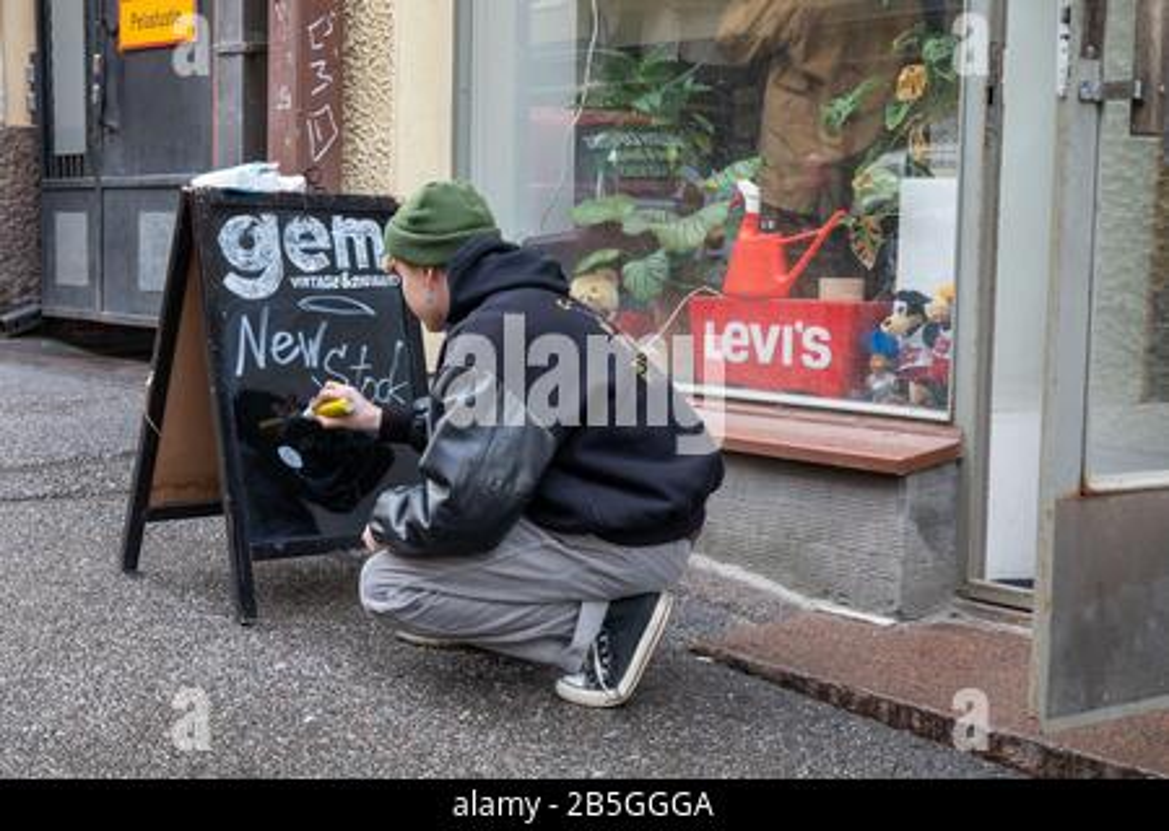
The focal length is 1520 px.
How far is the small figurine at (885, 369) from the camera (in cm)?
465.2
